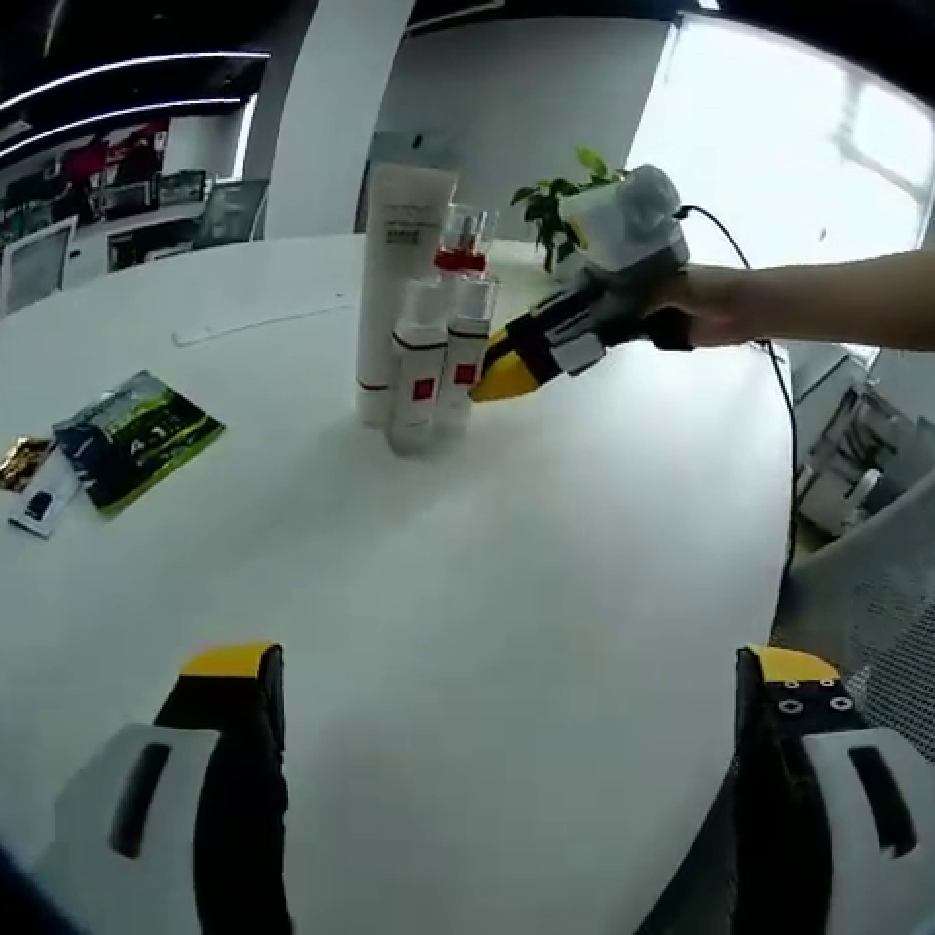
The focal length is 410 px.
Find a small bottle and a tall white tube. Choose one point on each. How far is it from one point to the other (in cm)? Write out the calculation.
Small bottle: at (419, 336), depth ≈ 22.9 cm
Tall white tube: at (411, 195), depth ≈ 20.5 cm
Difference across the image ≈ 8.8 cm
Depth difference = 22.9 - 20.5 = 2.4 cm
Straight-line distance = √(difference across the image² + depth difference²) = √(8.8² + 2.4²) = 9.1 cm
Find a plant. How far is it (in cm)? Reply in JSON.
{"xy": [554, 234], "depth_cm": 85.5}
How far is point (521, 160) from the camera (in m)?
2.25
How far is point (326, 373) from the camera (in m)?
0.34
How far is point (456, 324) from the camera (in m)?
0.25
